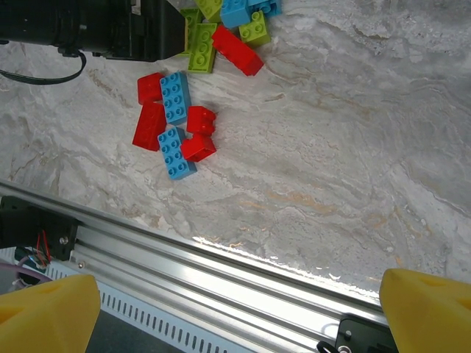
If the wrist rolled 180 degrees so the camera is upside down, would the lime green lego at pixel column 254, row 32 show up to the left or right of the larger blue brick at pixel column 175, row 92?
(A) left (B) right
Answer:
(A)
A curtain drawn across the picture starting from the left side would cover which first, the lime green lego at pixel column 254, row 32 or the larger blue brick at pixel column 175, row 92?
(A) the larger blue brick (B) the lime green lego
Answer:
(A)
